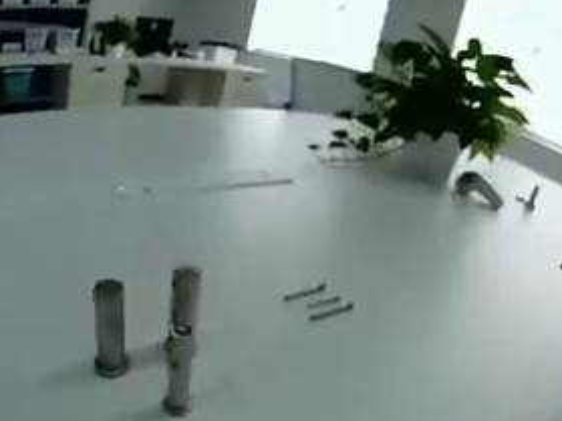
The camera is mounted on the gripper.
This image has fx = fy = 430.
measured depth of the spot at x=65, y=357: 25.9 centimetres
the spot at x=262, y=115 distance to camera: 129.6 centimetres
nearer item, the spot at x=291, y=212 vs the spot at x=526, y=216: the spot at x=291, y=212
